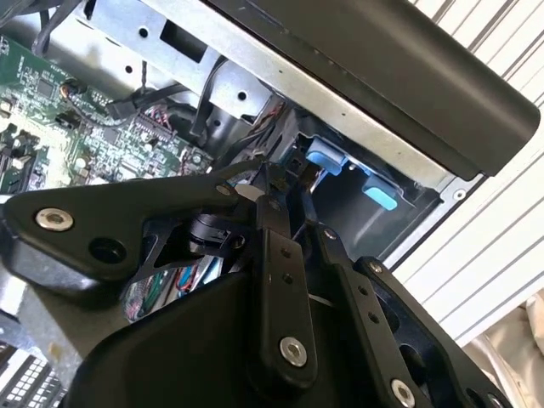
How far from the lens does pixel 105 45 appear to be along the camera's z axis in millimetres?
264

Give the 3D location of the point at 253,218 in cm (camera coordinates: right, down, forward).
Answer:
(-0.5, 0.5, 10.8)

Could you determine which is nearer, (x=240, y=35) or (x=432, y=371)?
(x=432, y=371)

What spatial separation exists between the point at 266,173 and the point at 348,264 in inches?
2.02

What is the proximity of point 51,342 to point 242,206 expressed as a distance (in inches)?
2.60

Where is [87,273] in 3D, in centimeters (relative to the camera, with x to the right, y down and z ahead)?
(-3.4, 1.3, 6.2)

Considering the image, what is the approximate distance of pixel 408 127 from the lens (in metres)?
0.127

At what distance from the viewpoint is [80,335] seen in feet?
0.199

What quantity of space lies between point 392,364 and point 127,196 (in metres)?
0.073

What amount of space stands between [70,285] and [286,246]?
0.052 m

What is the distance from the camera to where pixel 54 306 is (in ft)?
0.206

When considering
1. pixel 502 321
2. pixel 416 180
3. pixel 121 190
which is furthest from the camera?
pixel 502 321

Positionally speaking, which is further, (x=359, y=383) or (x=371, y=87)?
(x=371, y=87)

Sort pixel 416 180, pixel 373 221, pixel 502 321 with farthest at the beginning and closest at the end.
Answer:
pixel 502 321, pixel 373 221, pixel 416 180

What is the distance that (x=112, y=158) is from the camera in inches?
11.56

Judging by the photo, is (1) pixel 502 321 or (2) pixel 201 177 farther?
(1) pixel 502 321

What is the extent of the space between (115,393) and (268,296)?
0.034 meters

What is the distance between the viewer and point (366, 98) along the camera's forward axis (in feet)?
0.401

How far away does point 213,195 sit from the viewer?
104 millimetres

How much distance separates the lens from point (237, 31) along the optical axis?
0.371 ft

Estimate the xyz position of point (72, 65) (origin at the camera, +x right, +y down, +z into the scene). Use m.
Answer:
(-0.161, -0.111, 0.270)

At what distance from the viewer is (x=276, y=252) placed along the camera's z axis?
0.292 feet

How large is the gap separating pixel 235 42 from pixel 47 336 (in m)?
0.100
